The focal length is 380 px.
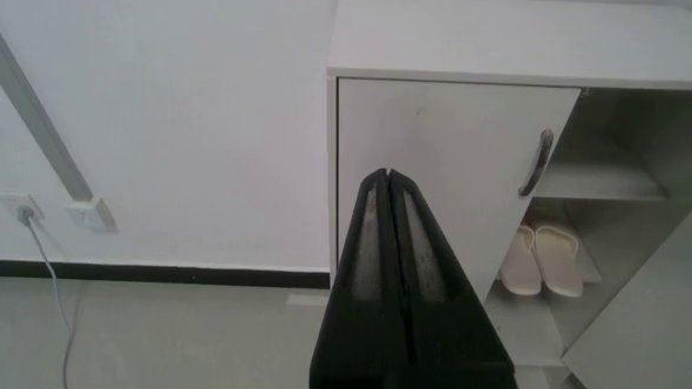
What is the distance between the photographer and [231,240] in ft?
2.82

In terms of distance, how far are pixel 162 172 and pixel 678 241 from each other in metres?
0.82

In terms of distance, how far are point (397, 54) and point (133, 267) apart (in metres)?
0.85

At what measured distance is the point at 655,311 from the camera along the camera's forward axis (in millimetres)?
522

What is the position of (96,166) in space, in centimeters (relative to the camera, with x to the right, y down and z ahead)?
(-47.1, -5.2, 73.5)

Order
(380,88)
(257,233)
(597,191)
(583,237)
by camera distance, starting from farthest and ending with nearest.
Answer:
1. (257,233)
2. (583,237)
3. (597,191)
4. (380,88)

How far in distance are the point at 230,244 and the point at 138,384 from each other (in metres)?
0.34

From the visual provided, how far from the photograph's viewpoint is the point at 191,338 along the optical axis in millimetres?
873

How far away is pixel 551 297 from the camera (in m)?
0.78

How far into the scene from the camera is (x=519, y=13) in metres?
0.46

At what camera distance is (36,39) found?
584 millimetres

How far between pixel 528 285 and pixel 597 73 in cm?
37.9

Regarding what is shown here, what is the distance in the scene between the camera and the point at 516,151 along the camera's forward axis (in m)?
0.38

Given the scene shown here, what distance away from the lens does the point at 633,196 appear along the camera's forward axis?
504 mm

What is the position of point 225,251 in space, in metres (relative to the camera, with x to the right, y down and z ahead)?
(-0.275, 0.130, 0.884)

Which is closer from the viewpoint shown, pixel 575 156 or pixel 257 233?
pixel 575 156

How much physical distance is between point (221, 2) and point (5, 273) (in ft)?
3.00

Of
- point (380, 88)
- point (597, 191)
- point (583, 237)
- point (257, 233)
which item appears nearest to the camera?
point (380, 88)

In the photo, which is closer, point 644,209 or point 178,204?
point 644,209

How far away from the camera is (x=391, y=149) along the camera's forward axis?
1.249ft

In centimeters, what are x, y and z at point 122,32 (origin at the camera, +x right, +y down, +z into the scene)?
(-32.7, -23.8, 57.0)

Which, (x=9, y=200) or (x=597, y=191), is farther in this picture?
(x=9, y=200)

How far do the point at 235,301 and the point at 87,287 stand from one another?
0.37m
